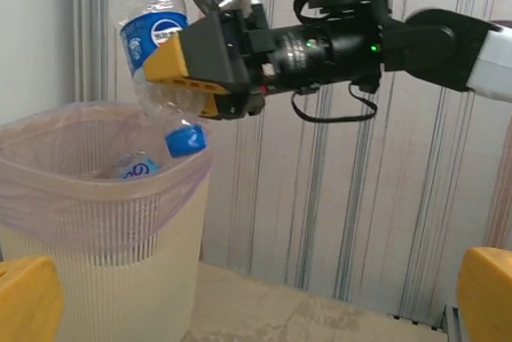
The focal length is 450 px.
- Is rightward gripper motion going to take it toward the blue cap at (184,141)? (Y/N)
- N
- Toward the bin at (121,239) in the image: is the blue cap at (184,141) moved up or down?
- down
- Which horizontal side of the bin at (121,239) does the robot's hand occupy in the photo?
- right
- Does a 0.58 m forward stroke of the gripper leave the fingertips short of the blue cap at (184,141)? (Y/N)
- N
